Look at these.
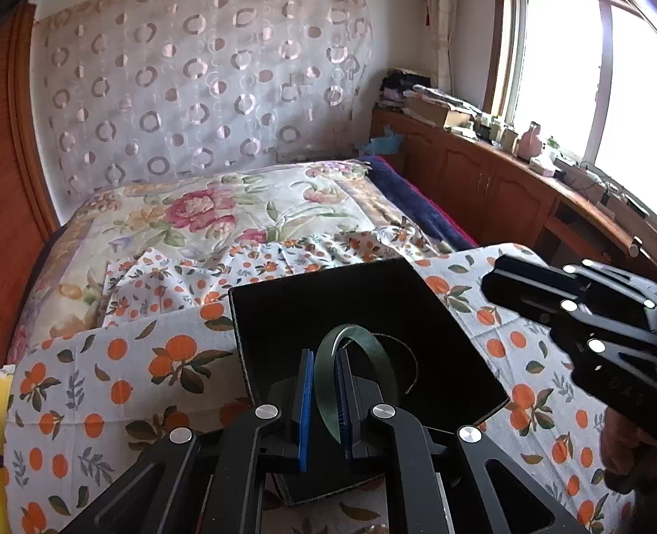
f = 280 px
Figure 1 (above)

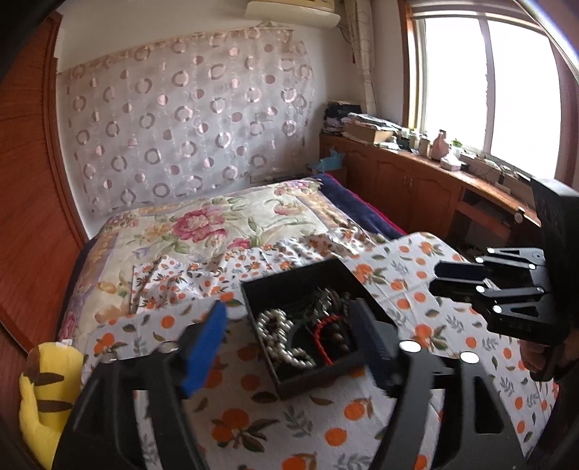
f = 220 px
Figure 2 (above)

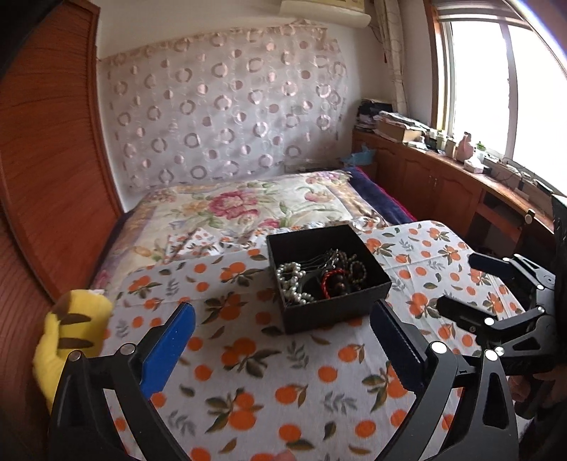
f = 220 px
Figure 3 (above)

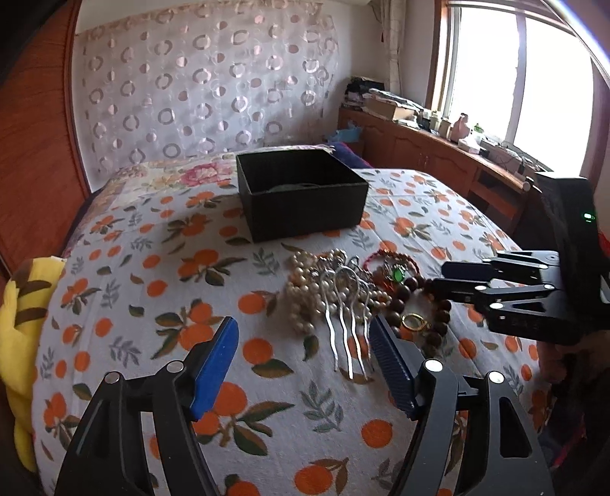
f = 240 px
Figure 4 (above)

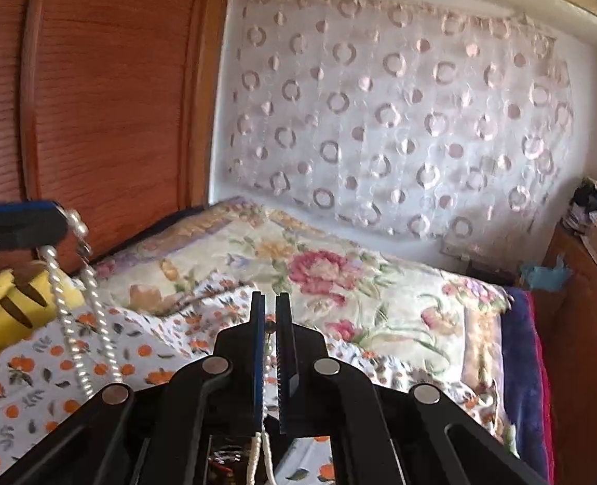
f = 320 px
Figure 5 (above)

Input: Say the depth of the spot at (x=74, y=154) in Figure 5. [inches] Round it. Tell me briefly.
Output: About 30 inches from the camera.
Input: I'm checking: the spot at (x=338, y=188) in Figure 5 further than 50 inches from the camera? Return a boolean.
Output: true
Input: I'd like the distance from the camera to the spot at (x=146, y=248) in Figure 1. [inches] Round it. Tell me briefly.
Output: The spot at (x=146, y=248) in Figure 1 sits about 28 inches away.
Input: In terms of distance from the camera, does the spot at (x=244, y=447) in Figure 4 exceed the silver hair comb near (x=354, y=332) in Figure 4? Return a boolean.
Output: false
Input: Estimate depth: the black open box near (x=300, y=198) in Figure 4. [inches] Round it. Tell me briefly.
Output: The depth is 9 inches.
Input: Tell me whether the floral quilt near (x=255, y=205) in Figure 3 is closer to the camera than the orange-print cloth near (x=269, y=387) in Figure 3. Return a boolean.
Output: false
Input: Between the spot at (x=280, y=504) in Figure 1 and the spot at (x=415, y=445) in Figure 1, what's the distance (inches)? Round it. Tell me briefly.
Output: Looks like 5 inches.
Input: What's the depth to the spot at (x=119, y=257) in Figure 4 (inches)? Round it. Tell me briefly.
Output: It's about 8 inches away.
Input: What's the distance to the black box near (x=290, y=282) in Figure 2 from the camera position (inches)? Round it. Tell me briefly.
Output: Roughly 11 inches.
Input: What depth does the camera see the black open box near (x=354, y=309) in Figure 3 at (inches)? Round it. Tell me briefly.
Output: I'd say 9 inches.
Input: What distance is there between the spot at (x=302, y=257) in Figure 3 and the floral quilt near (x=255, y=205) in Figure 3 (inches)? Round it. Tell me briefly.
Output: Straight line: 32 inches.
